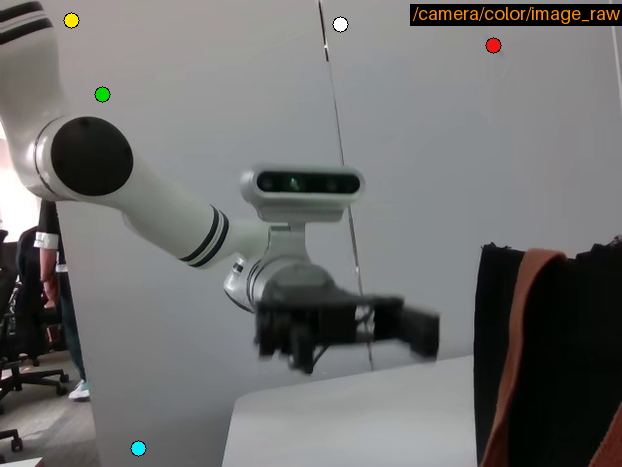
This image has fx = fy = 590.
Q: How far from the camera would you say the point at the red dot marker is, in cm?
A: 82.9 centimetres.
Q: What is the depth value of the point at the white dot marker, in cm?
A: 81.4 centimetres.
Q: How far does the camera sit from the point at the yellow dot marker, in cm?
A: 78.6 centimetres.
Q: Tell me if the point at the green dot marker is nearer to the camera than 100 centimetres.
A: Yes.
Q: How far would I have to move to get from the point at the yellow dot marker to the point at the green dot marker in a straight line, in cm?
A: 10.3 centimetres.
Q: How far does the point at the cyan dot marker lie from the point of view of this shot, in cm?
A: 82.4 centimetres.
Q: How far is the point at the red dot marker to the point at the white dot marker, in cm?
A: 21.5 centimetres.
